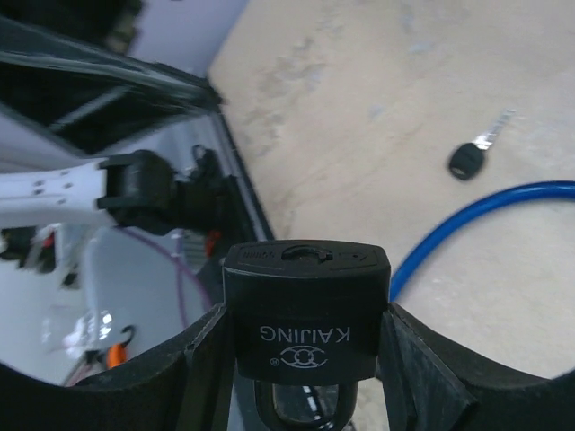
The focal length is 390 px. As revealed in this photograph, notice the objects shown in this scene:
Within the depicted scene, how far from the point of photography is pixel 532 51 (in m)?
0.273

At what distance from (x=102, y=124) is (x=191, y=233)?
1.387ft

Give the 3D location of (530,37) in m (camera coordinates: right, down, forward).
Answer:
(0.180, -0.132, 0.275)

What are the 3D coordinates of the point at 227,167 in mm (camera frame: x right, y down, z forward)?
(-84, -68, 562)

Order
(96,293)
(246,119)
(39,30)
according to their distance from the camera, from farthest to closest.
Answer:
(96,293) > (246,119) > (39,30)

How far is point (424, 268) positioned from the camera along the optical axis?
0.313 m

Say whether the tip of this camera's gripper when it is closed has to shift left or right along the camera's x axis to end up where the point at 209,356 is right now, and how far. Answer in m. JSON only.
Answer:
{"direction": "left", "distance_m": 0.028}

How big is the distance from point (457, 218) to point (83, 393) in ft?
0.938

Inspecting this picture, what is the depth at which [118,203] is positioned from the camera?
0.441m

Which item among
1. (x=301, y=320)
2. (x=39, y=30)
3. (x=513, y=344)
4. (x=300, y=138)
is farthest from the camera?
(x=300, y=138)

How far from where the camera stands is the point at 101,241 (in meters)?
0.917

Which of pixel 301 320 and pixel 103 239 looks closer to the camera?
pixel 301 320

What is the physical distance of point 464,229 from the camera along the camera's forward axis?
29.3cm

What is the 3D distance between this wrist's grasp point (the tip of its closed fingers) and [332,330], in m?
0.023

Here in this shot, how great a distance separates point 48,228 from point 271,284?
1550 mm

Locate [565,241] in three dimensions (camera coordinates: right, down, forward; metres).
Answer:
(0.181, 0.017, 0.240)

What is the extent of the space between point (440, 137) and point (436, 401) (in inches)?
11.03

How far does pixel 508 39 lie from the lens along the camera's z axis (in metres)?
0.288

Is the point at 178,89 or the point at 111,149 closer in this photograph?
the point at 178,89

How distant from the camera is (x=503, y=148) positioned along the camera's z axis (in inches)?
10.97

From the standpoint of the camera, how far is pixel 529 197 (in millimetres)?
254

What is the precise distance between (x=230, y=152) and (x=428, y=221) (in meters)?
0.333

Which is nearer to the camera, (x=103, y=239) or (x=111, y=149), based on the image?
(x=111, y=149)

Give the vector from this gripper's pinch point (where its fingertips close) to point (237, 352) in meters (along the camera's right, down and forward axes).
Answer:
(-0.025, 0.011, -0.008)

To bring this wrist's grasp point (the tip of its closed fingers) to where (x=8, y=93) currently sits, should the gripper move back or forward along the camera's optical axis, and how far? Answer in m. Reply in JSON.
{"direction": "forward", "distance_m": 0.023}

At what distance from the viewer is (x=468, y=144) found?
295mm

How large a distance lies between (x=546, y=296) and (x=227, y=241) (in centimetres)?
37.5
